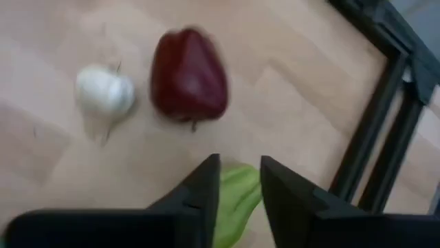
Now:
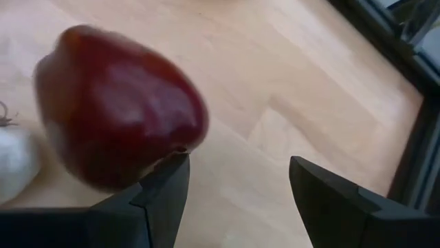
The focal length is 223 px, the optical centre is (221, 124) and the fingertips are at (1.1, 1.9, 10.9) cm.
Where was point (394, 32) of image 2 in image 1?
[359, 7]
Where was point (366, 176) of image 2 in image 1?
[341, 116]
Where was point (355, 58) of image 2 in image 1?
[331, 29]
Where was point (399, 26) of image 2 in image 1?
[363, 2]
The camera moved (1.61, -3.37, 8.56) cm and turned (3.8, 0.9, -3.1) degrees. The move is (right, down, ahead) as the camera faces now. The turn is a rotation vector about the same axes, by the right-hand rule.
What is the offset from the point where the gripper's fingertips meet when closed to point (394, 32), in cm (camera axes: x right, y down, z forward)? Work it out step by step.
In image 1: (359, 7)
Lens distortion: small
Without the rotation = (359, 7) rotated by (-3.8, -0.9, 3.1) degrees = (356, 33)
Shift in x = 356 - 394 = -38 px
Pixels from centre = 356 - 221 = 135 px
Depth = (focal length · move right - pixels from centre · move ahead) / shift = (223 · 1.61 - 135 · 8.56) / (-38) = (359.03 - 1155.6) / (-38) = -796.57 / (-38) = 21.0 cm
Right of the camera ≈ 16.5 cm
Down from the camera ≈ -8.9 cm
From the fingertips = (right, down, depth) - fingertips = (16.5, -8.9, 21.0) - (1.1, 1.9, 10.9) = (15.4, -10.8, 10.1) cm
Is that point where the fingertips would close? no
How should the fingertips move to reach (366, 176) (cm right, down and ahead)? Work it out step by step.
In image 1: (341, 116)
Lens distortion: small
Without the rotation = (341, 116) rotated by (-3.8, -0.9, 3.1) degrees = (336, 137)
Shift in y = 137 - 176 = -39 px
Pixels from centre = 137 - 124 = 13 px
Depth = (focal length · move down - pixels from centre · move ahead) / shift = (223 · (-3.37) - 13 · 8.56) / (-39) = (-751.51 - 111.28) / (-39) = -862.79 / (-39) = 22.1 cm
Right of the camera = (x - centre x) · depth / focal length = (366 - 221) · 22.1 / 223 = 14.4 cm
Down from the camera = (y - centre y) · depth / focal length = (176 - 124) · 22.1 / 223 = 5.2 cm
From the fingertips = (right, down, depth) - fingertips = (14.4, 5.2, 22.1) - (1.1, 1.9, 10.9) = (13.3, 3.3, 11.2) cm
Is that point where the fingertips would close? no
